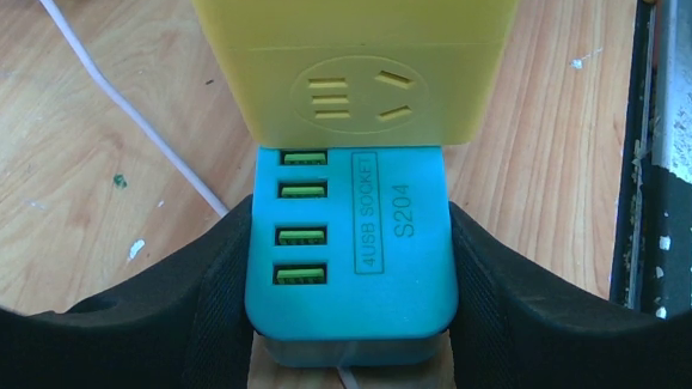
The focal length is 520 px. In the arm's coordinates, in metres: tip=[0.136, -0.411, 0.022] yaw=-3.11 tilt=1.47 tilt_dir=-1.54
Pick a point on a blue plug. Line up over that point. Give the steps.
Blue plug: pixel (349, 277)
Spot straight below the gripper: (358, 209)
Error right in the picture ~ 0.000 m
Error up in the picture ~ -0.027 m
Picture right, in the arm's axes = (cos(yaw), sin(yaw)) = (cos(-3.11), sin(-3.11)) = (-1.000, -0.032)
Picture up, in the arm's axes = (-sin(yaw), cos(yaw)) = (0.032, -1.000)
Move = error right * picture right + error up * picture up = 0.000 * (-1.000, -0.032) + (-0.027) * (0.032, -1.000) = (-0.001, 0.027) m
Target = tip + move = (0.136, -0.411) + (-0.001, 0.027) = (0.135, -0.384) m
Distance to move = sqrt((-0.001)**2 + 0.027**2) = 0.027 m
Lined up before moving (within 0.02 m)? 0.027 >= 0.02, so no
